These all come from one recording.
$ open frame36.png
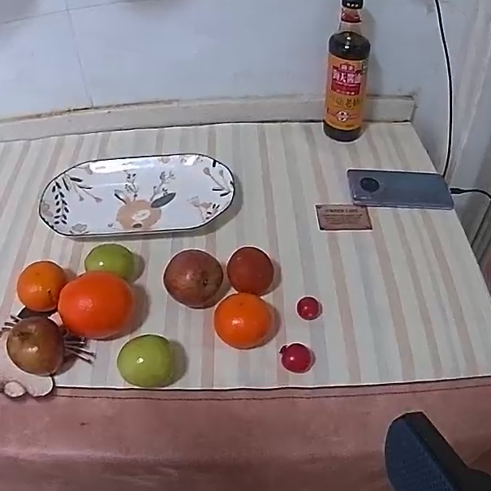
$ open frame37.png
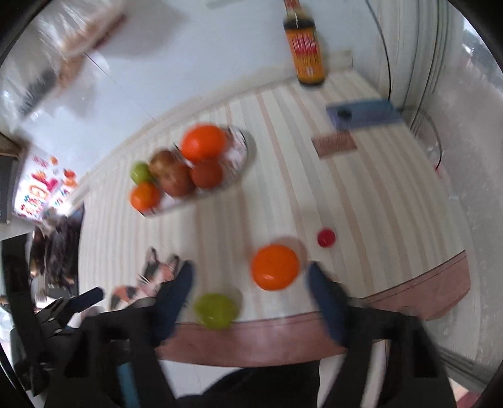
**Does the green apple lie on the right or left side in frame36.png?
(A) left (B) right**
A

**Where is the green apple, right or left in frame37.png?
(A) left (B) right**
A

